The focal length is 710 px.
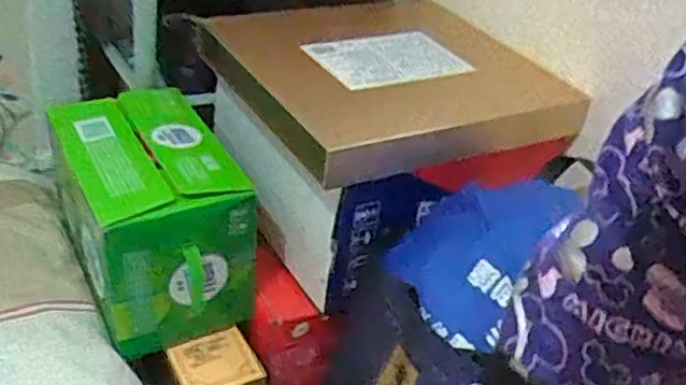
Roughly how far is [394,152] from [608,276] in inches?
18.81

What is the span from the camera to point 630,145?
0.32 meters

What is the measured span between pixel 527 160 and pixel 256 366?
437mm

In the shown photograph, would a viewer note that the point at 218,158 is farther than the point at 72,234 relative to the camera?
No

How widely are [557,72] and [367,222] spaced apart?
0.33 m

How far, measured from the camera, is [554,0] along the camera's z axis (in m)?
0.92

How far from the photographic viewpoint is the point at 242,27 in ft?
3.60

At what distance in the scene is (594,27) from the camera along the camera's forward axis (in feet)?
2.96

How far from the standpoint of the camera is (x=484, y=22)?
1068mm

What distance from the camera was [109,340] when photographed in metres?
0.86

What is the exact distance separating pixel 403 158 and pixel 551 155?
0.831 ft

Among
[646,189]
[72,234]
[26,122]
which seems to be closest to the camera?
[646,189]

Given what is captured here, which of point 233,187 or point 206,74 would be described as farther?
point 206,74

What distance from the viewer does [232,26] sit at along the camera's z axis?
1088mm

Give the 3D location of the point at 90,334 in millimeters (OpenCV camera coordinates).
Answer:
(-306, 173, 860)

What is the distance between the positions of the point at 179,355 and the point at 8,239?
11.64 inches

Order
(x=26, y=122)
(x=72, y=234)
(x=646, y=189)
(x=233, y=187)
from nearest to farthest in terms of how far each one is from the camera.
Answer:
(x=646, y=189)
(x=233, y=187)
(x=72, y=234)
(x=26, y=122)

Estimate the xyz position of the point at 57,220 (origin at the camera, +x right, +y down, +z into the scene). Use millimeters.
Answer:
(-408, 41, 1012)

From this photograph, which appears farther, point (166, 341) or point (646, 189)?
point (166, 341)

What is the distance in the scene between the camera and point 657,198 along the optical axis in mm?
306

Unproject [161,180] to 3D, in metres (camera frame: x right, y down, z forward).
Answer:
(-0.215, -0.015, 0.843)

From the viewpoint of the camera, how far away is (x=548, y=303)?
33.5cm

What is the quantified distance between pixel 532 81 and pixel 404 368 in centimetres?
44.5
